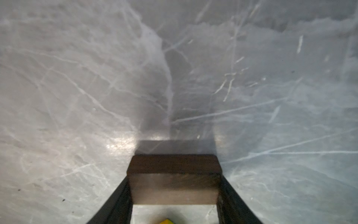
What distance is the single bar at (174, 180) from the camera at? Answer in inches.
3.1
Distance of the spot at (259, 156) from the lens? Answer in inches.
3.6
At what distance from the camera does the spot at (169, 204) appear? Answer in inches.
3.4
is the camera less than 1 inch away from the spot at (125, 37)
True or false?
False
